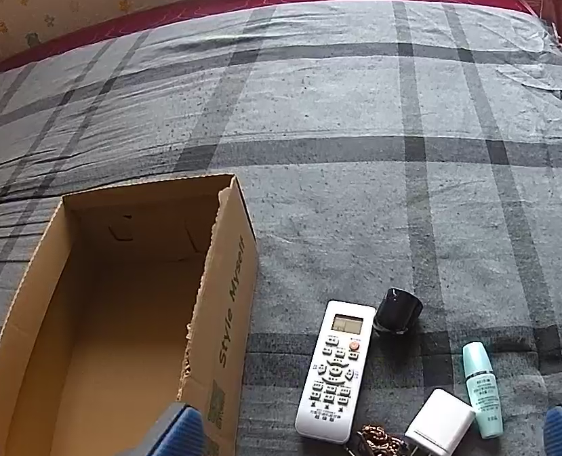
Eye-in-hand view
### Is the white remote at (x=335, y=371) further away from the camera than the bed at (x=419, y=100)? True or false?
False

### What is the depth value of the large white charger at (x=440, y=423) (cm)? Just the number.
28.8

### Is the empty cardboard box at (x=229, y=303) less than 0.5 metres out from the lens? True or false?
True

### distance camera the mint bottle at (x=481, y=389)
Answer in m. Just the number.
0.298

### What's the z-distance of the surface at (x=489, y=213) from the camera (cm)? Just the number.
44.4

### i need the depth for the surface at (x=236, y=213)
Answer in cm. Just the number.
38.6

